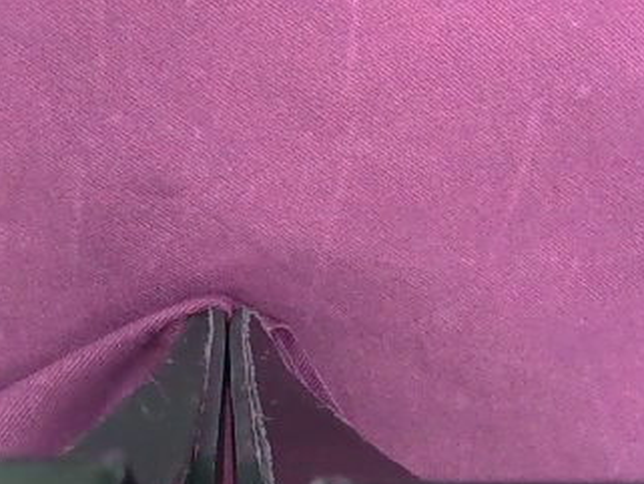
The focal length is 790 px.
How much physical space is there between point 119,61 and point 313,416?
0.08 m

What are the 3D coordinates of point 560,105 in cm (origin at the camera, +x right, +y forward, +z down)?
(4.4, 15.3, -2.6)

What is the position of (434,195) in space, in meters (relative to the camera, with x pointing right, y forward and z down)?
(0.021, 0.152, -0.009)

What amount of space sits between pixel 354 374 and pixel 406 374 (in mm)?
10

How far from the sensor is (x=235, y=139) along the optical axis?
0.474ft

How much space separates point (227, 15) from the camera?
141 millimetres

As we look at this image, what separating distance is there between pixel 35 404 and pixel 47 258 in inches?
1.09

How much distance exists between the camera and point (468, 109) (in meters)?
0.15

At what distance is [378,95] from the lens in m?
0.15

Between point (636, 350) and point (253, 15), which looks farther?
point (636, 350)

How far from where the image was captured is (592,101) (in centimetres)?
15.4

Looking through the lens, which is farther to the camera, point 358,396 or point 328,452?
point 358,396

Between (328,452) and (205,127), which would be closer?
(328,452)

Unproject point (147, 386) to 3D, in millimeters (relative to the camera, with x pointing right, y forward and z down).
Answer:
(-23, 101, 19)

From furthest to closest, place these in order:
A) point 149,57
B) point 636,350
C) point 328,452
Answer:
point 636,350 > point 149,57 > point 328,452

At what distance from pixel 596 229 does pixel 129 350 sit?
3.64 inches

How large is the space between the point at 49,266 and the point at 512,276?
8.8 centimetres

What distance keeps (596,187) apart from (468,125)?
1.10 inches

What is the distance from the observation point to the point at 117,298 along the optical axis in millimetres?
146

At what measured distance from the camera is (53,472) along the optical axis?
33mm

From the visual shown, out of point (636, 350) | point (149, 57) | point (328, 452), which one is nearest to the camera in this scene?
point (328, 452)

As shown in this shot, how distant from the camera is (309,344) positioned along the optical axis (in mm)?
153

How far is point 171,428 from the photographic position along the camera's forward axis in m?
0.09
